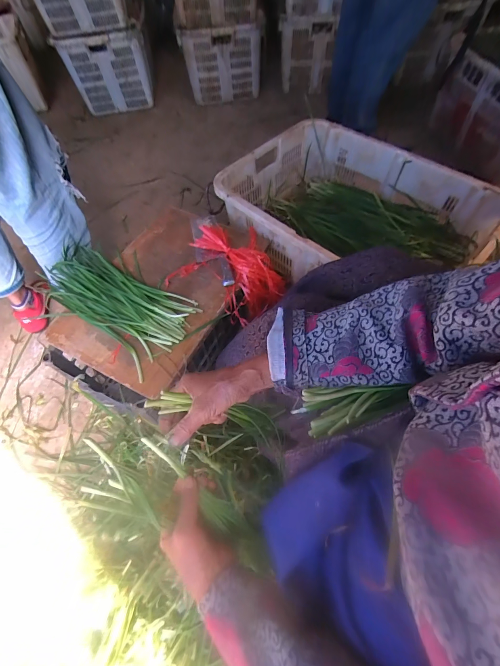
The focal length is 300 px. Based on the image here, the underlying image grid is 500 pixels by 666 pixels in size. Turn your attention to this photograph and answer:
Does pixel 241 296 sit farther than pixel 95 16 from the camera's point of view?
No

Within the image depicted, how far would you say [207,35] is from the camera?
178.9 centimetres

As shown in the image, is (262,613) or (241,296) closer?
(262,613)

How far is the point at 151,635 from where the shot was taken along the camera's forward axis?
1.729ft

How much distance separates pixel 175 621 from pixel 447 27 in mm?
2680

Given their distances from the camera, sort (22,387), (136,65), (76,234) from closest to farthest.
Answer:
1. (76,234)
2. (22,387)
3. (136,65)

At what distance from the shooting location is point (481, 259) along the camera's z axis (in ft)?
2.176

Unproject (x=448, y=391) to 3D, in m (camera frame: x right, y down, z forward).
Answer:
(0.169, 0.050, 0.254)

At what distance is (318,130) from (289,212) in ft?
1.078

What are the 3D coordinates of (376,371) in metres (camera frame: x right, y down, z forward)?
(0.152, 0.047, 0.362)

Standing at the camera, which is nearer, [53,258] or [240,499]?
[240,499]

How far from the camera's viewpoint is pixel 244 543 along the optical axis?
38.0 cm

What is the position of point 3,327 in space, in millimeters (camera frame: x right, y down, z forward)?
(-908, -20, 1101)

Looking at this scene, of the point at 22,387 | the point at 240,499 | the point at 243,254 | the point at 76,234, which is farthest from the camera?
the point at 22,387

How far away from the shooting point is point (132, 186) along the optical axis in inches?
61.98

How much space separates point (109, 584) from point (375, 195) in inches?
50.77

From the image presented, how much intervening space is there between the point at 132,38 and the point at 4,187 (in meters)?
1.844

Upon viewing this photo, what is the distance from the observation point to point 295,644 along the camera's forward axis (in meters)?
0.287

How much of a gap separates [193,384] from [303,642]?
283 millimetres

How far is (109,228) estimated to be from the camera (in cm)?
131.8

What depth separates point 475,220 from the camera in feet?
2.784

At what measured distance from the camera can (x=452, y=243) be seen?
88.2cm

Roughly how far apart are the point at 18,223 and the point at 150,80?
1.900 m
